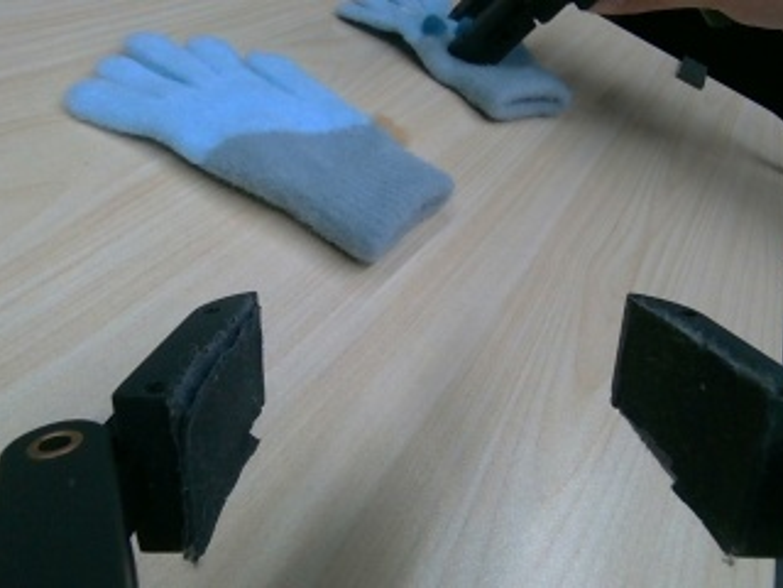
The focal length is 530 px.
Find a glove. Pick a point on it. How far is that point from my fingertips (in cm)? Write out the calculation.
Where the fingertips would meet: pixel (439, 329), depth ≈ 11.4 cm
Glove: pixel (258, 126), depth ≈ 18.8 cm
Ahead = object depth − fingertip depth = 18.8 − 11.4 = 7.4 cm
Right of the fingertips ≈ -5.8 cm
Down from the fingertips ≈ -6.7 cm
Distance = √(ahead² + right² + down²) = √(7.4² + (-5.8)² + (-6.7)²) = 11.5 cm
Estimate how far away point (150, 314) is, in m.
0.142
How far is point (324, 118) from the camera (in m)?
0.204
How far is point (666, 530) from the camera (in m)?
0.146
